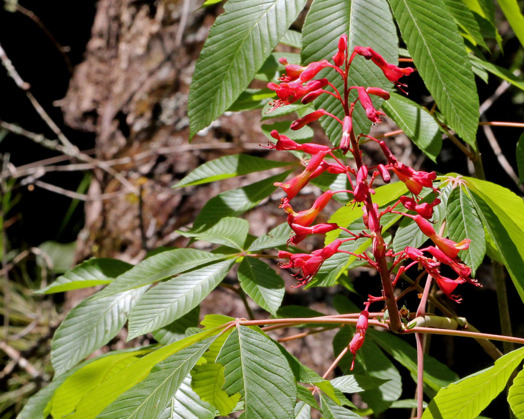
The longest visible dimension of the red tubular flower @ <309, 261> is 0.031 m.
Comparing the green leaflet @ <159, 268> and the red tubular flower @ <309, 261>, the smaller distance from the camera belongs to the red tubular flower.
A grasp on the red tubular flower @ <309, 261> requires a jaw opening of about 0.011 m.
